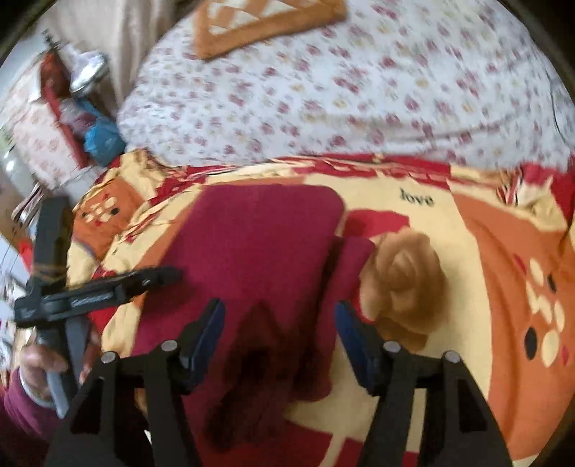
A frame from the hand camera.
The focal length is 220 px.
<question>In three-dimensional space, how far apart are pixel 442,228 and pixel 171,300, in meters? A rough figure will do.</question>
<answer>Around 0.31 m, point to point.</answer>
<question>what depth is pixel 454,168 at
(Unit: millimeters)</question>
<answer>That's 285 mm.</answer>
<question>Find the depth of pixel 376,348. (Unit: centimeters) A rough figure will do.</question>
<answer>Maybe 8 cm.</answer>
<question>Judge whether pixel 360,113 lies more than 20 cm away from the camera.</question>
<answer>Yes</answer>
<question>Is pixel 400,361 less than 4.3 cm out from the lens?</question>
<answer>No</answer>
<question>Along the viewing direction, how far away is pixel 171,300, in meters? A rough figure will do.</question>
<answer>It's about 0.19 m away.</answer>
